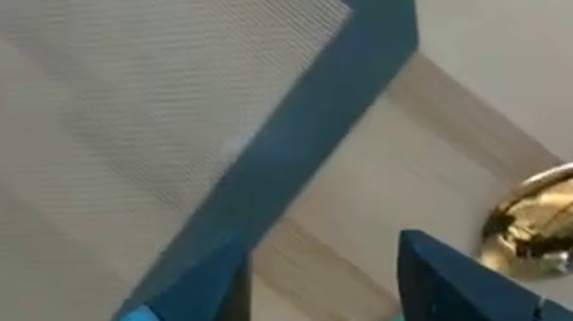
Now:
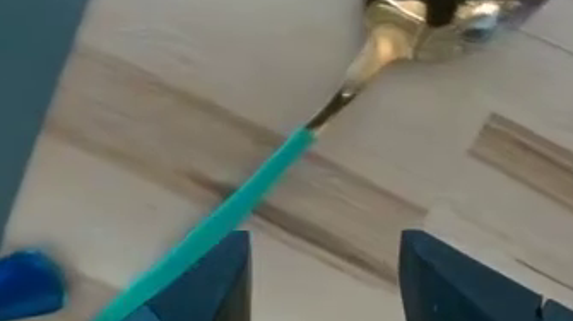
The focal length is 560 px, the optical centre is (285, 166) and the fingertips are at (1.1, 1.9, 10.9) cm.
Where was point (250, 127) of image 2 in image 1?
[387, 296]
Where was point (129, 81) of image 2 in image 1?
[311, 247]
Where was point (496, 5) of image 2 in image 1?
[568, 256]
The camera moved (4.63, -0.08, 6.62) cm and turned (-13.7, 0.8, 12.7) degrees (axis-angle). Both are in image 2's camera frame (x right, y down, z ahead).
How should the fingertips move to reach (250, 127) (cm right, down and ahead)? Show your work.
Match in image 1: (387, 296)
Lens distortion: small
Corrected for the turn = (387, 296) rotated by (13.7, -0.8, -12.7) degrees = (388, 137)
Parallax in x = 388 - 250 = 138 px
Pixels from centre = 388 - 285 = 103 px
Depth = (focal length * move right - pixels from centre * move ahead) / parallax = (560 * 4.63 - 103 * 6.62) / 138 = (2592.8 - 681.86) / 138 = 1910.94 / 138 = 13.8 cm
Right of the camera = (x - centre x) * depth / focal length = (250 - 285) * 13.8 / 560 = -0.9 cm
Down from the camera = (y - centre y) * depth / focal length = (127 - 166) * 13.8 / 560 = -1.0 cm
From the fingertips = (right, down, depth) - fingertips = (-0.9, -1.0, 13.8) - (1.1, 1.9, 10.9) = (-2.0, -2.9, 2.9) cm
Between the fingers? no
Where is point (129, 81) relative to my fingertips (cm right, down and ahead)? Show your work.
Match in image 1: (311, 247)
Lens distortion: small
Corrected for the turn = (311, 247) rotated by (13.7, -0.8, -12.7) degrees = (305, 107)
Parallax in x = 305 - 129 = 176 px
Pixels from centre = 305 - 285 = 20 px
Depth = (focal length * move right - pixels from centre * move ahead) / parallax = (560 * 4.63 - 20 * 6.62) / 176 = (2592.8 - 132.4) / 176 = 2460.4 / 176 = 14.0 cm
Right of the camera = (x - centre x) * depth / focal length = (129 - 285) * 14.0 / 560 = -3.9 cm
Down from the camera = (y - centre y) * depth / focal length = (81 - 166) * 14.0 / 560 = -2.1 cm
From the fingertips = (right, down, depth) - fingertips = (-3.9, -2.1, 14.0) - (1.1, 1.9, 10.9) = (-5.0, -4.0, 3.1) cm
Between the fingers? no
